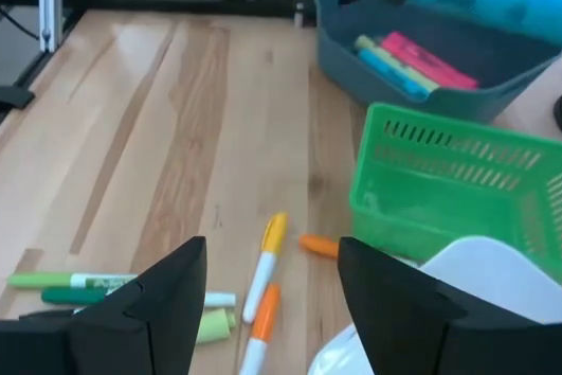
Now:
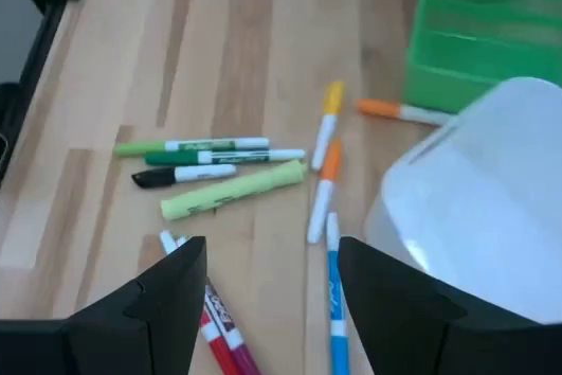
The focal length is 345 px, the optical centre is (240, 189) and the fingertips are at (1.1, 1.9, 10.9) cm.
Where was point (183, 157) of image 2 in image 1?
[89, 296]
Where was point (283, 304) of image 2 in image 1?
out of view
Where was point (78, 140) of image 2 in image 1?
out of view
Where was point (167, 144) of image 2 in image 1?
[74, 278]
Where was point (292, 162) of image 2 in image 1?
[217, 313]
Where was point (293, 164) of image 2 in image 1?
[218, 316]
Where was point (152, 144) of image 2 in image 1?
[58, 276]
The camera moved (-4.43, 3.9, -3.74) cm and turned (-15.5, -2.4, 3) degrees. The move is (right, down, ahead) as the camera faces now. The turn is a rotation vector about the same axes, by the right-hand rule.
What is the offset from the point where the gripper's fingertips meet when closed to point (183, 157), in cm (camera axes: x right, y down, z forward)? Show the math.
In image 1: (89, 296)
Lens distortion: small
Without the rotation = (89, 296) rotated by (15.5, 2.4, -3) degrees = (116, 205)
Disparity in x = 116 − 183 = -67 px
Pixels from centre = 116 − 240 = -124 px
Depth = (focal length × move right − pixels from centre × move ahead) / disparity = (345 × (-4.43) − (-124) × (-3.74)) / (-67) = (-1528.35 − 463.76) / (-67) = -1992.11 / (-67) = 29.7 cm
Right of the camera = (x − centre x) × depth / focal length = (183 − 240) × 29.7 / 345 = -4.9 cm
Down from the camera = (y − centre y) × depth / focal length = (157 − 189) × 29.7 / 345 = -2.8 cm
Offset = (right, down, depth) − fingertips = (-4.9, -2.8, 29.7) − (1.1, 1.9, 10.9) = (-6.0, -4.7, 18.8) cm
Would closing now pinch that exact spot? no
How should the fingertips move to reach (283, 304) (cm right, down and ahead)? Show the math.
In image 1: out of view, so can't triangulate
Estimated depth ≈ 25.0 cm
Right of the camera = (x − centre x) × depth / focal length = (283 − 240) × 25.0 / 345 = 3.1 cm
Down from the camera = (y − centre y) × depth / focal length = (304 − 189) × 25.0 / 345 = 8.3 cm
Offset = (right, down, depth) − fingertips = (3.1, 8.3, 25.0) − (1.1, 1.9, 10.9) = (2.0, 6.4, 14.1) cm
Would closing now pinch that exact spot? no
